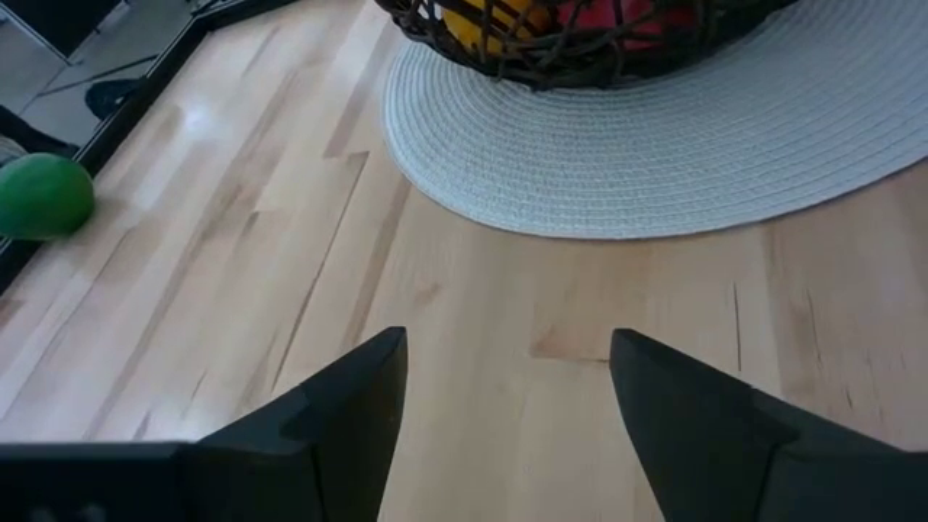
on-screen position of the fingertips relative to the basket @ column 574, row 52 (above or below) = below
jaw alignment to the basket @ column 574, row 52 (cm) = 4.2 right / 7.5 up
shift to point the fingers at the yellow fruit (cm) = 1.2 left / 8.8 up
